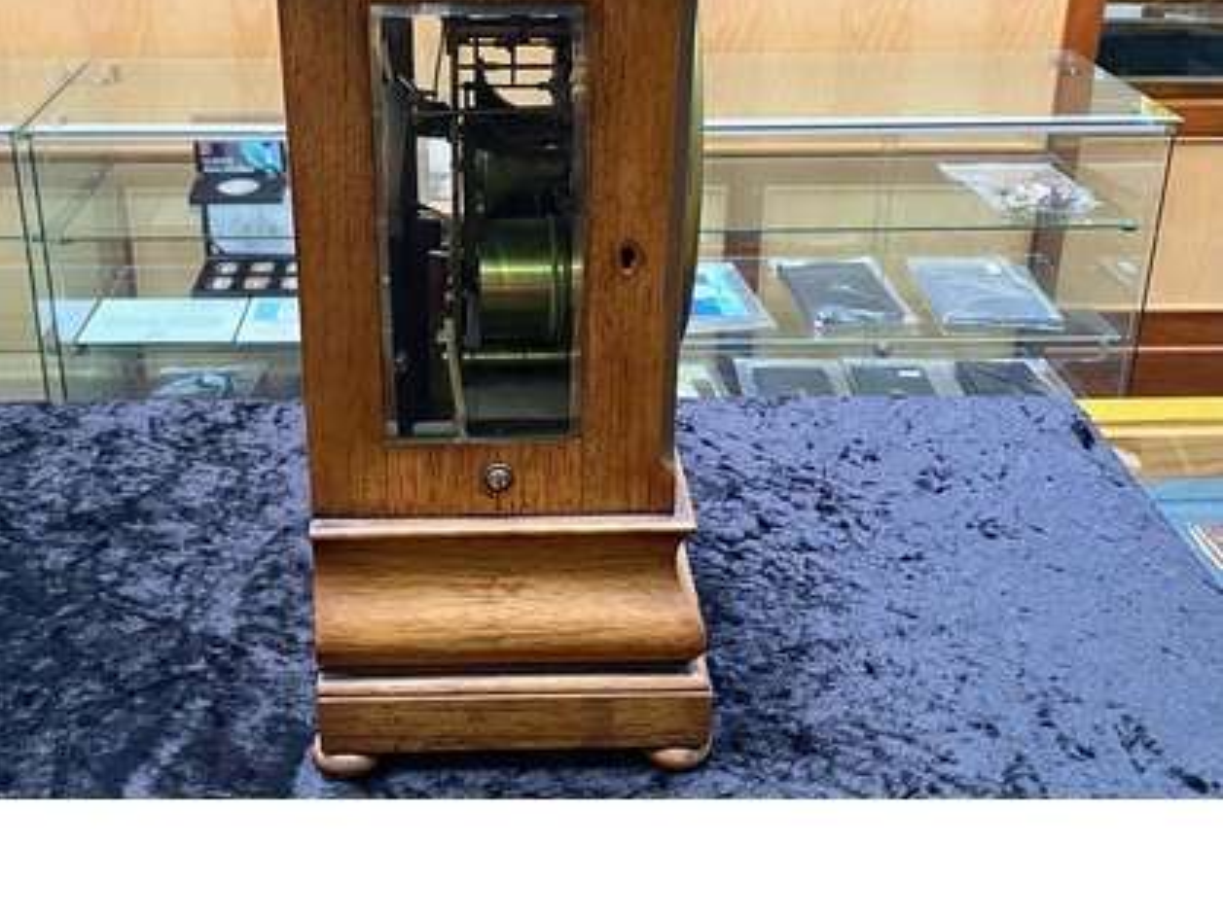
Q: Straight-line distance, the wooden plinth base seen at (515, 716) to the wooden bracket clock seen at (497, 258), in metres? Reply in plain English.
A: Estimated: 0.201 m.
